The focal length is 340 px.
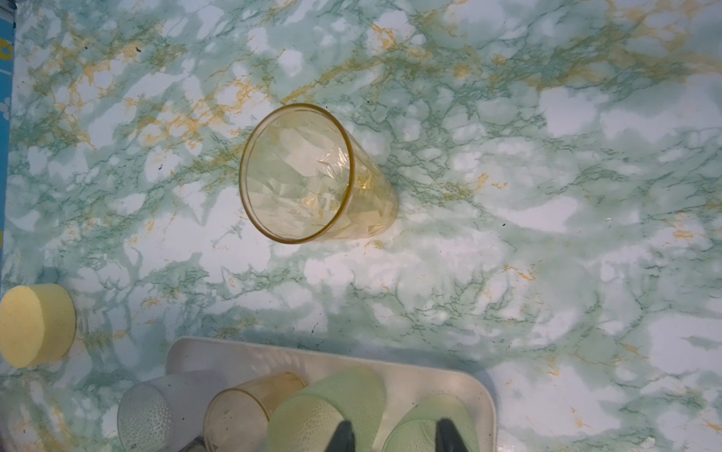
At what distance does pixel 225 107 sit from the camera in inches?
16.93

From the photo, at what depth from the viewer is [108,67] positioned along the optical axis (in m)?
0.513

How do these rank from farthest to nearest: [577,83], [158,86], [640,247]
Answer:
[158,86]
[577,83]
[640,247]

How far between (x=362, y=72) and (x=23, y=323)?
542 millimetres

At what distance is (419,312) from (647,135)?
9.41 inches

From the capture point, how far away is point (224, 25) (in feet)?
1.441

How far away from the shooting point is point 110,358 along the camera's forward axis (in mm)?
474

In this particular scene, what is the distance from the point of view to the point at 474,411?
28.7cm

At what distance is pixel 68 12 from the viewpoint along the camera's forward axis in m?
0.552

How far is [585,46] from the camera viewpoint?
283 millimetres

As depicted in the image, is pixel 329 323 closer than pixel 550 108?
No

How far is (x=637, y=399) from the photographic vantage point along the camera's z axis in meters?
0.244

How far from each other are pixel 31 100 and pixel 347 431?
2.400ft

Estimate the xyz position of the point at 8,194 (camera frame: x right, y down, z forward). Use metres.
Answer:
(-0.542, -0.043, 0.581)

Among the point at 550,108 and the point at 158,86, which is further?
the point at 158,86

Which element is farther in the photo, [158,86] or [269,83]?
[158,86]

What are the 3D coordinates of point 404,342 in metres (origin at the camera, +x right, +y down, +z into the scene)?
(0.044, 0.108, 0.322)

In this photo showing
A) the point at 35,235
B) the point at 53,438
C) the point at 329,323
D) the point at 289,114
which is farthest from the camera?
the point at 35,235

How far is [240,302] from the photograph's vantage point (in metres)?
0.401

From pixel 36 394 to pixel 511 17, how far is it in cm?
76.5

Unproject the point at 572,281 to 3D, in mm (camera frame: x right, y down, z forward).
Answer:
(182, 45, 270)

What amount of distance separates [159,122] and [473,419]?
1.630 feet

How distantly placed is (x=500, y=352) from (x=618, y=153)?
7.40 inches
